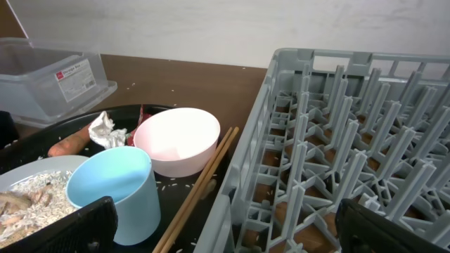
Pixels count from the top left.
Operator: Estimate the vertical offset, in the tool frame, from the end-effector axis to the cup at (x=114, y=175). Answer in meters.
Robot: Down: 0.079 m.
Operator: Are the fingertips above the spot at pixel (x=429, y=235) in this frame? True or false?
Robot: True.
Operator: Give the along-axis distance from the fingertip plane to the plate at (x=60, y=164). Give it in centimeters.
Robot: 20.0 cm.
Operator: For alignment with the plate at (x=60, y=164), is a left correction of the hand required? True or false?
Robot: True.
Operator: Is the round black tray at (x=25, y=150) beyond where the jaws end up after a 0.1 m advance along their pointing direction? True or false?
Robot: True.
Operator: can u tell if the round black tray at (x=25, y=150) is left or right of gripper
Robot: Left.
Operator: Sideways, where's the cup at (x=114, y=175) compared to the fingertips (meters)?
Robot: Left: 0.117 m.
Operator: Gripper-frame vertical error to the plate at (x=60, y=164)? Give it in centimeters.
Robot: Down: 11.5 cm.
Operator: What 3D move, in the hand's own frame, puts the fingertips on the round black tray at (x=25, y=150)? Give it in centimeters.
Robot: Left: 32.5 cm, down: 11.9 cm, forward: 24.5 cm.
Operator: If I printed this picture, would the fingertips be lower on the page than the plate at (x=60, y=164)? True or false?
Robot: True.
